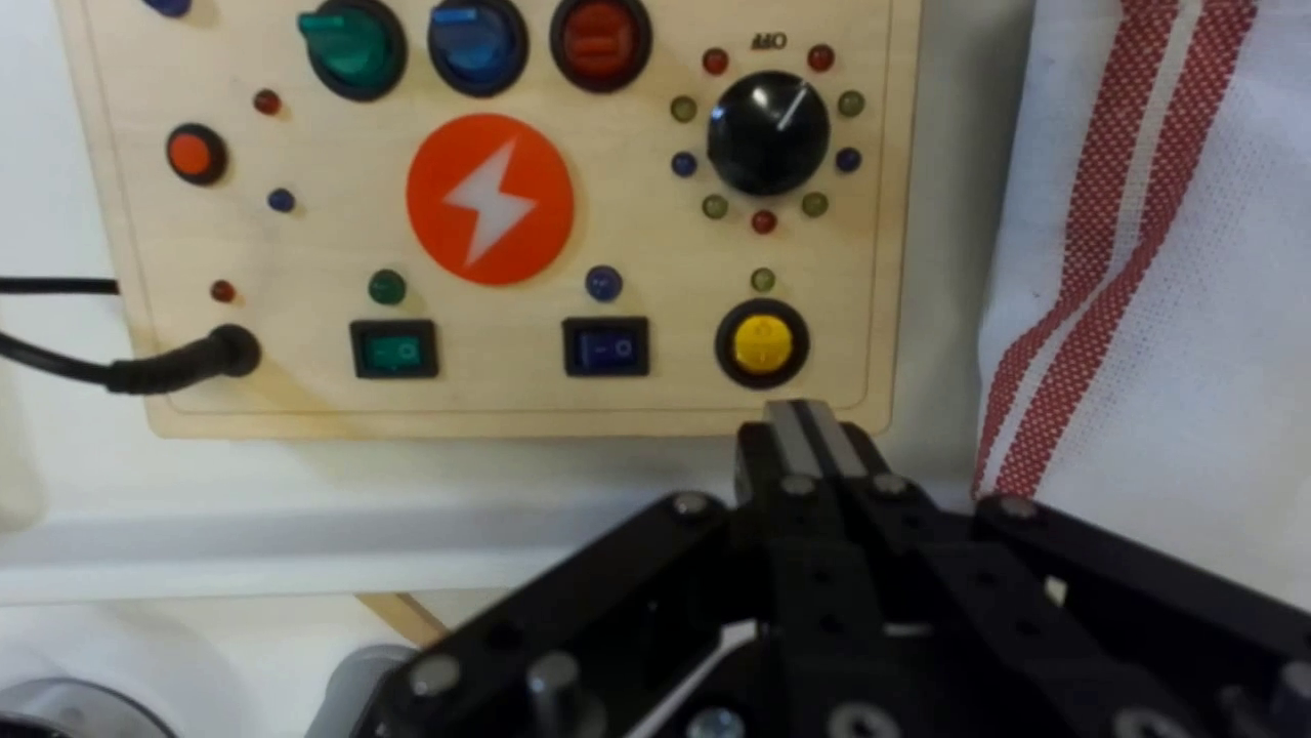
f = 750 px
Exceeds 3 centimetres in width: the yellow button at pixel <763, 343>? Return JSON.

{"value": false}

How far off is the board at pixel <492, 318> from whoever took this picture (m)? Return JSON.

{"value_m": 0.186}

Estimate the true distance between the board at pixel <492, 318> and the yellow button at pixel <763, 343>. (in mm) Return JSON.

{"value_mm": 67}

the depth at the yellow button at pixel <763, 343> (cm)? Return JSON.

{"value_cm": 18.1}

